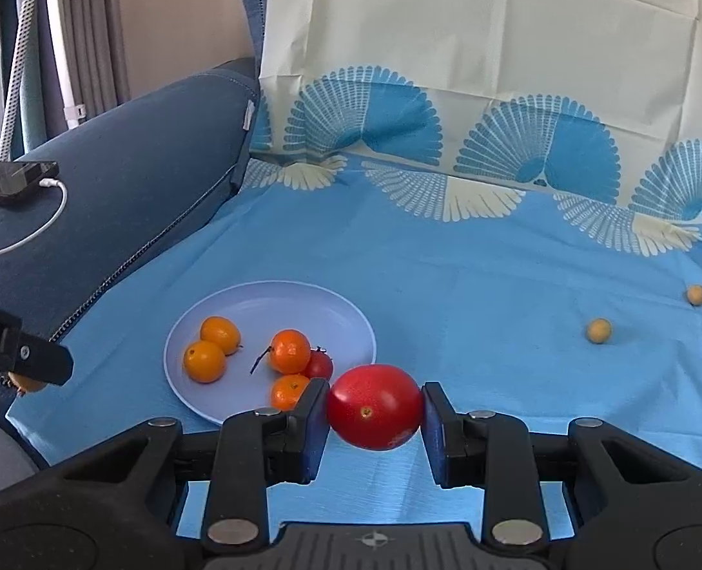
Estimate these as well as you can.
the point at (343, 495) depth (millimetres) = 332
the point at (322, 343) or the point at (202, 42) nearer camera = point at (322, 343)
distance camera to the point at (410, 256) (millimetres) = 584
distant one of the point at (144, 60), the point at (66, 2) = point at (144, 60)
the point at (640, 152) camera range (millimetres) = 639
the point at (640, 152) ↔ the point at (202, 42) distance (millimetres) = 896
